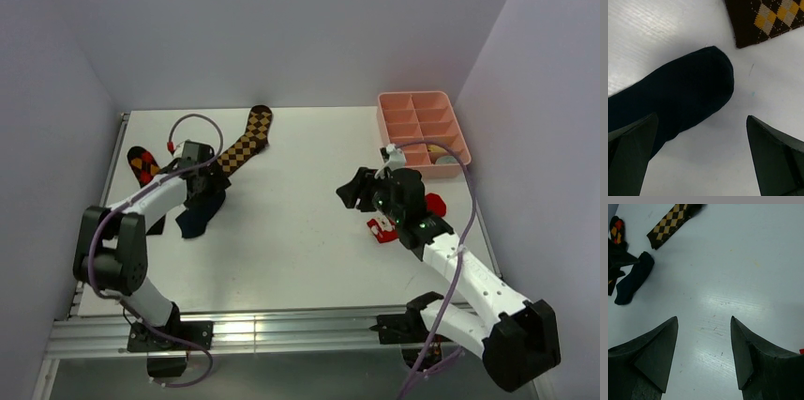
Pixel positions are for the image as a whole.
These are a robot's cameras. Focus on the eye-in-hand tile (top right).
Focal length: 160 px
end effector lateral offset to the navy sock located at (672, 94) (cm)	3.5 to the left
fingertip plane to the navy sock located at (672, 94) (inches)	1.4
